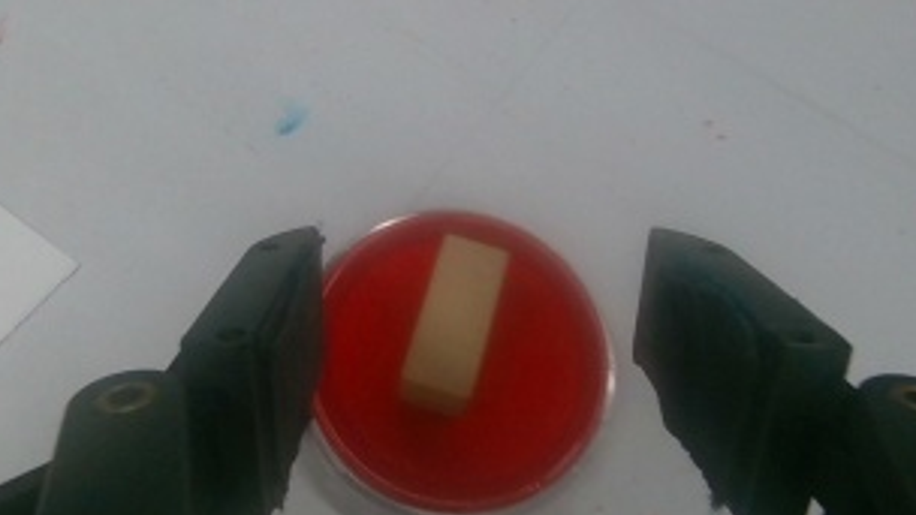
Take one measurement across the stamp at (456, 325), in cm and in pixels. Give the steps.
Real size ~ 1.5 cm
Edges: (419, 316), (488, 334)
Size in the image = sqrt((488 - 419)**2 + (334 - 316)**2) = 71 px
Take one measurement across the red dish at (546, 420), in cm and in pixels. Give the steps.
Real size ~ 7.5 cm
Edges: (450, 514), (480, 215)
Size in the image = sqrt((480 - 450)**2 + (514 - 215)**2) = 301 px
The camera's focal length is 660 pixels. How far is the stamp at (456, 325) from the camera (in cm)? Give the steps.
Distance = focal length * real size / size in the image = 660 * 1.5 / 71 = 13.9 cm
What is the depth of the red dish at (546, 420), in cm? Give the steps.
Distance = focal length * real size / size in the image = 660 * 7.5 / 301 = 16.4 cm
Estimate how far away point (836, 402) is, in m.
0.07
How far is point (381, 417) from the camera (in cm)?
15.2
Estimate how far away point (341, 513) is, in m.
0.16
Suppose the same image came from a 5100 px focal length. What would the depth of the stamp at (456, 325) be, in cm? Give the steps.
Distance = focal length * real size / size in the image = 5100 * 1.5 / 71 = 107.7 cm
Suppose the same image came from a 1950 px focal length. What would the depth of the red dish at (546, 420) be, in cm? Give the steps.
Distance = focal length * real size / size in the image = 1950 * 7.5 / 301 = 48.6 cm
